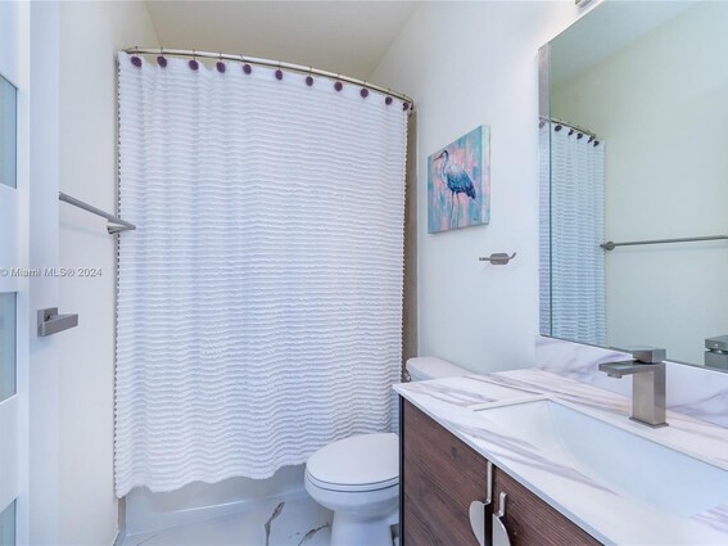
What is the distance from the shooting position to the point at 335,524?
1.25 metres

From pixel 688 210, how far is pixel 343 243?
1184mm

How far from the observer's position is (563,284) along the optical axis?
104 cm

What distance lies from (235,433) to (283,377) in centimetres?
32

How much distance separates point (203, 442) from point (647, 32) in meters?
2.06

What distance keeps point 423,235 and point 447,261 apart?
29 cm

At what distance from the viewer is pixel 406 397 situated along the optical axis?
87cm

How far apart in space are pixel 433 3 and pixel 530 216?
1252 millimetres

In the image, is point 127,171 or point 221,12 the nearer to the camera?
point 127,171

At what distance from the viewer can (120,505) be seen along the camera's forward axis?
134 centimetres

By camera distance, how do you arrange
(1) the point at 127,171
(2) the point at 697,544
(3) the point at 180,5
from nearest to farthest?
1. (2) the point at 697,544
2. (1) the point at 127,171
3. (3) the point at 180,5

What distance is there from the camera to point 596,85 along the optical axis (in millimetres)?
958

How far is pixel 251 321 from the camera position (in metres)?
1.42

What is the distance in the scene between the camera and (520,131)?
1135mm

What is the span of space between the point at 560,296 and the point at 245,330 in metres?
1.25

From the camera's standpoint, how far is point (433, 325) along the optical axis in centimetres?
163

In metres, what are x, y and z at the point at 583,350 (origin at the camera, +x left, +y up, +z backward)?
(-0.64, -0.23, -0.96)

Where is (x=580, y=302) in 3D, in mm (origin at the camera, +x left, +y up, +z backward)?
(-666, -91, -998)

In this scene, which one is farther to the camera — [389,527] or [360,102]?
[360,102]

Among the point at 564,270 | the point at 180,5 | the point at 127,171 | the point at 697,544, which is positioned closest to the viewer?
the point at 697,544

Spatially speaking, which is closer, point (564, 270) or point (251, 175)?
point (564, 270)

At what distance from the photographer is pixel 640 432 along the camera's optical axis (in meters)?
0.66

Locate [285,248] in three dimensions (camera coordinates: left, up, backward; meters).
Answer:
(0.38, 0.12, -1.47)
